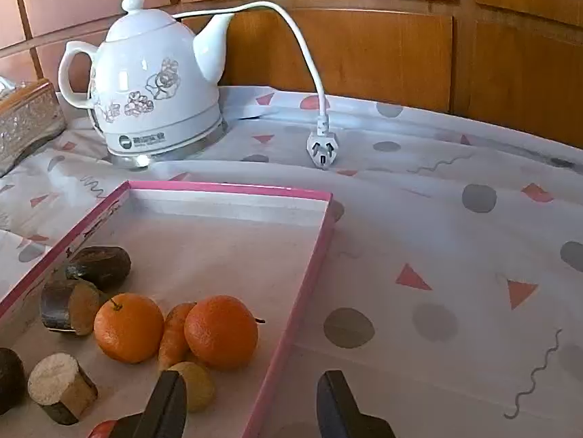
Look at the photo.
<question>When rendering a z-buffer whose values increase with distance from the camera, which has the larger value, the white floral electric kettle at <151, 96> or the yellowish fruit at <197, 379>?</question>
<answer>The white floral electric kettle.</answer>
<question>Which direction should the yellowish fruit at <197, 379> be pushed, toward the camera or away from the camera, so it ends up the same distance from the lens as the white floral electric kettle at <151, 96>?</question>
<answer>Away from the camera.</answer>
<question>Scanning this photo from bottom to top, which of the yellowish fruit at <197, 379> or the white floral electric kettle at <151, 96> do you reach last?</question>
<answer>The white floral electric kettle.</answer>
